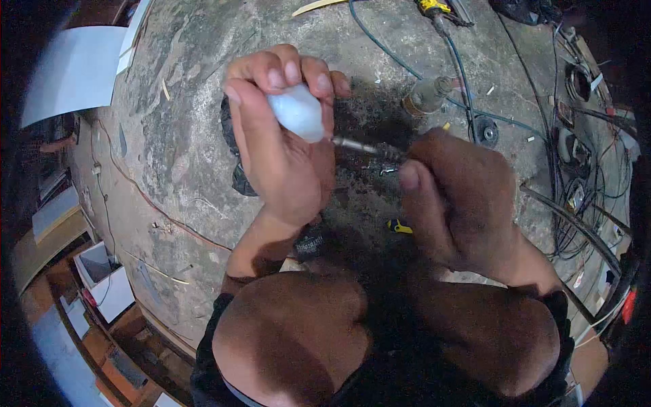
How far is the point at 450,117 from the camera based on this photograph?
0.377 m

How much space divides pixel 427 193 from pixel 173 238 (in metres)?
0.834

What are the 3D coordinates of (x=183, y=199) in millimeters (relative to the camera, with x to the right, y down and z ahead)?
(-475, -30, 565)

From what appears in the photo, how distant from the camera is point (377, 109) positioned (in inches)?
15.93

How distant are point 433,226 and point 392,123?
14.49 inches

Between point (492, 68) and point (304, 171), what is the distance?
56.3cm

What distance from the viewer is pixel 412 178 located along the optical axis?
10.1 cm

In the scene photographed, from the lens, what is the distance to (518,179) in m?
0.377

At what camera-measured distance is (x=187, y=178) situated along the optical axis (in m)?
0.542

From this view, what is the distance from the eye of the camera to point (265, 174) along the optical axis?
0.369 ft

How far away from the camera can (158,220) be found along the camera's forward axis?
608 mm

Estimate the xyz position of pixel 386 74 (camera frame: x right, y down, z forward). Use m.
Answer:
(0.127, -0.292, 0.375)

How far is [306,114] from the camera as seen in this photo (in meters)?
0.104

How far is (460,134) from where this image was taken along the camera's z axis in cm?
38.4

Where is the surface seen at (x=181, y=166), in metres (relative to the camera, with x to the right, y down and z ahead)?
(-0.465, -0.132, 0.529)
